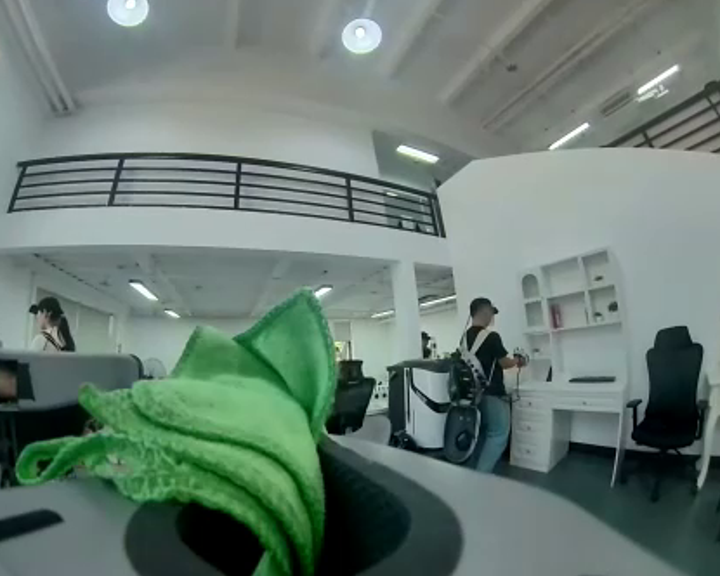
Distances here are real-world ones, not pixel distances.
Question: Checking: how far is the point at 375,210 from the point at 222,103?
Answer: 267 cm

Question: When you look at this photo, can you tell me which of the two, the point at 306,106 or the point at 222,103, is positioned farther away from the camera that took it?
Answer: the point at 306,106

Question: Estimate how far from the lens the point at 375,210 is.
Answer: 367 cm

